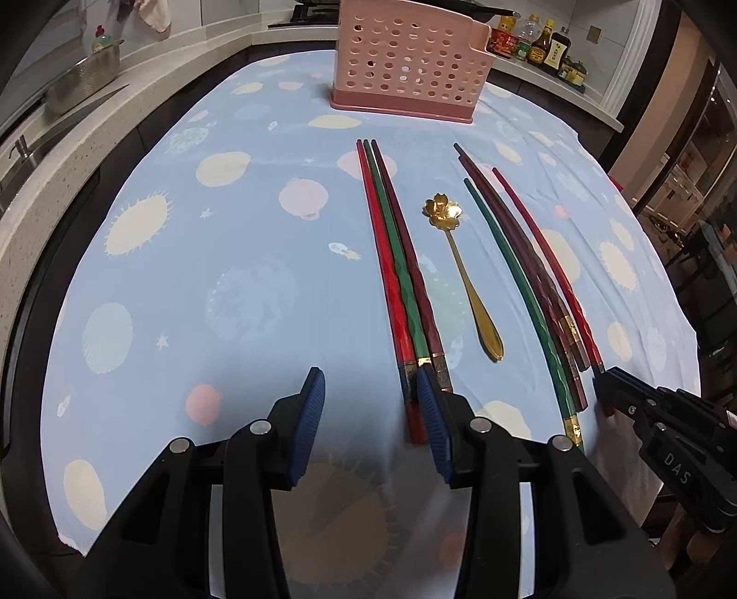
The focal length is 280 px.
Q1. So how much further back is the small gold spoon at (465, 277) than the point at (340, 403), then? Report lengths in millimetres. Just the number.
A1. 45

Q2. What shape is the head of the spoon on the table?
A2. The head of the spoon is shaped like a flower.

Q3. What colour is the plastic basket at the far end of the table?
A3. The basket is pink.

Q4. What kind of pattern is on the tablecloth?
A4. The tablecloth has a pattern of planet-like round spots and small stars.

